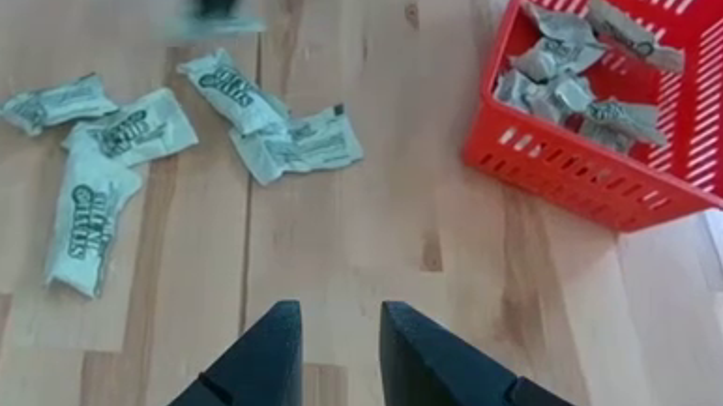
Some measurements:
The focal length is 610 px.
<question>Along the viewing direction, how far away is point (135, 365) in centimeters? Digits only.</question>
<answer>21.8</answer>
<question>How far is it from point (128, 296) over to point (206, 38) in centimeters? Digits only.</question>
<answer>14.0</answer>
<question>depth check: point (17, 126) vs point (368, 137), which is farther</question>
<answer>point (368, 137)</answer>
